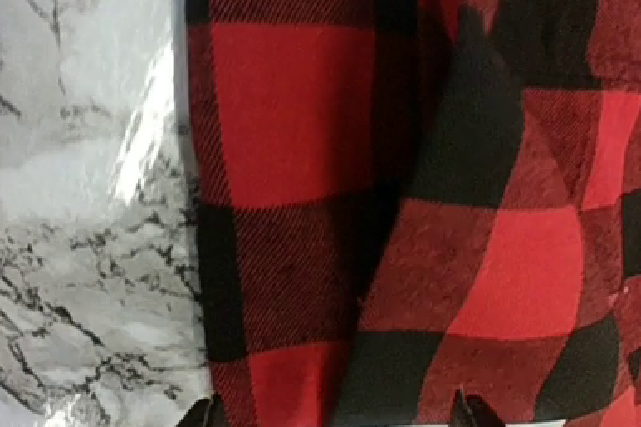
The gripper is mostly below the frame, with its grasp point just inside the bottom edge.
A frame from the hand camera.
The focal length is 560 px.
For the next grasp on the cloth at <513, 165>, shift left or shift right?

Right.

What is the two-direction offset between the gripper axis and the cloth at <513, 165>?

3.5 centimetres to the right and 3.5 centimetres up.

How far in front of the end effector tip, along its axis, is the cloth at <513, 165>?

About 3.5 centimetres.

